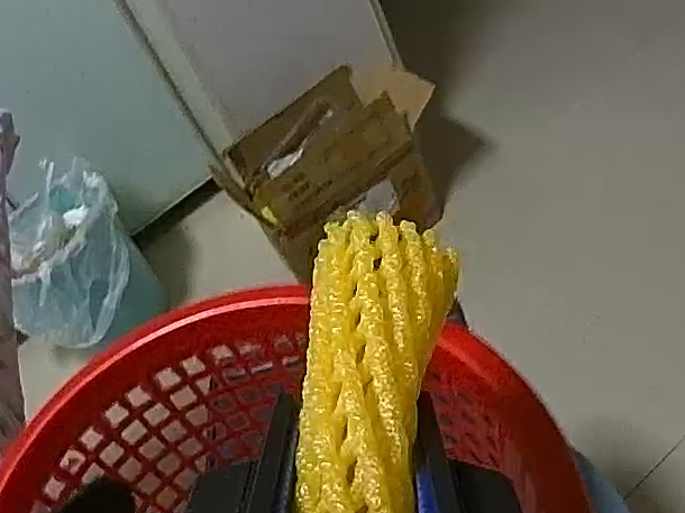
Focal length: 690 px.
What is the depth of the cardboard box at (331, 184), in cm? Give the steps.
True span ≈ 27.8 cm
Edge pixels: (266, 232), (416, 124)
Span in pixels = sqrt((416 - 266)^2 + (232 - 124)^2) = 185 px
Distance from the camera = focal length * true span / span in pixels = 690 * 27.8 / 185 = 103.7 cm
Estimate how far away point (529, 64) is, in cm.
138.3
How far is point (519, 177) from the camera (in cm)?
117.3
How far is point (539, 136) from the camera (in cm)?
122.6
